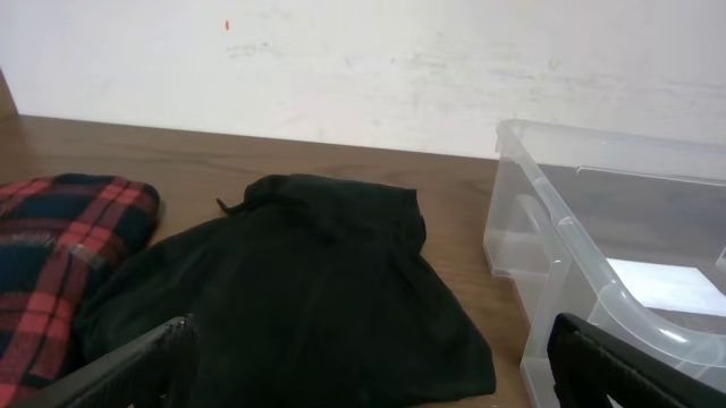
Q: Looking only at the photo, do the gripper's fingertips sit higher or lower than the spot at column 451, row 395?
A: higher
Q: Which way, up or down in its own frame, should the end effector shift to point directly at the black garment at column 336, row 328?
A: down
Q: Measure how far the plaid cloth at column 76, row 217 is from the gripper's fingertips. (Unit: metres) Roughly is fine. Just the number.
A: 0.34
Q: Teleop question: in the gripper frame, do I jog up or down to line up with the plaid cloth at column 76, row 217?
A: down
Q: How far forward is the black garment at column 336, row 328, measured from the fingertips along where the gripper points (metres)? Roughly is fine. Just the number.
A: 0.12
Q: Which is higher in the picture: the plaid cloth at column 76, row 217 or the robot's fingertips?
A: the plaid cloth at column 76, row 217
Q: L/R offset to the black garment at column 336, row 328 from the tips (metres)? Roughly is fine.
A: 0.02 left
